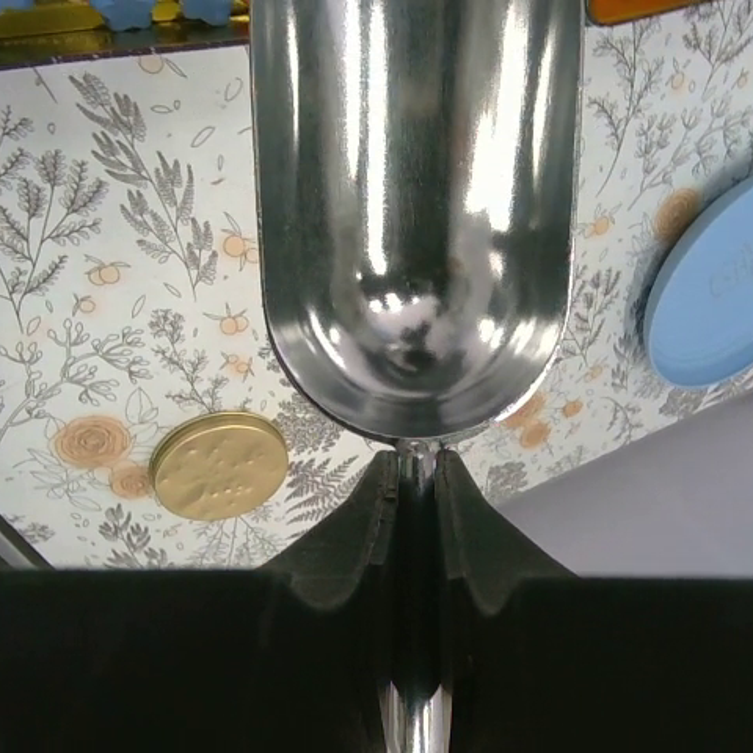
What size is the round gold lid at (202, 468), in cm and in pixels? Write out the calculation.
Physical size ~ 8.0 cm
Opposite edges: (153, 479), (285, 452)
Size in pixels = sqrt((285 - 153)**2 + (479 - 452)**2) = 135 px
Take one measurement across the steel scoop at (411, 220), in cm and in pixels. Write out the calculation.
Physical size ~ 6.2 cm
Opposite edges: (261, 220), (570, 220)
Size in pixels = 570 - 261 = 309 px
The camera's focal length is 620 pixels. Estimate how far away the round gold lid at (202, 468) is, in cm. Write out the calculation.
Distance = focal length * physical size / size in pixels = 620 * 8.0 / 135 = 36.7 cm
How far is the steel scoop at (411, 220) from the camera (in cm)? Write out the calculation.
Distance = focal length * physical size / size in pixels = 620 * 6.2 / 309 = 12.4 cm
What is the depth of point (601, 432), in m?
0.56
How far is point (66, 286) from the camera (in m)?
0.29
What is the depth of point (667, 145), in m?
0.39
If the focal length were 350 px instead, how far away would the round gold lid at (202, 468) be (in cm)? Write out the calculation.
Distance = focal length * physical size / size in pixels = 350 * 8.0 / 135 = 20.7 cm
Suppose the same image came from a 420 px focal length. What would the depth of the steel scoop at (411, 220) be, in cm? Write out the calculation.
Distance = focal length * physical size / size in pixels = 420 * 6.2 / 309 = 8.4 cm
